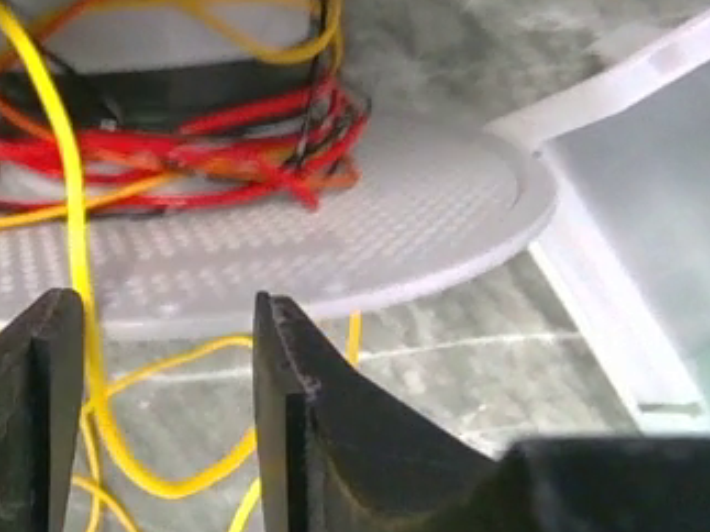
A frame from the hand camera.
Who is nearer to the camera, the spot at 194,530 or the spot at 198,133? the spot at 198,133
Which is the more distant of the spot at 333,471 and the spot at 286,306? That would be the spot at 286,306.
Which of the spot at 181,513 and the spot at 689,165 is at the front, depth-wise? The spot at 689,165 sits closer.
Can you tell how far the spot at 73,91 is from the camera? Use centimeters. The spot at 73,91 sits about 20.2cm away.
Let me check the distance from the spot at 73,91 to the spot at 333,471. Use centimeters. It comes to 14.7cm.
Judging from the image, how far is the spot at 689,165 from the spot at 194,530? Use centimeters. Just about 23.0cm.
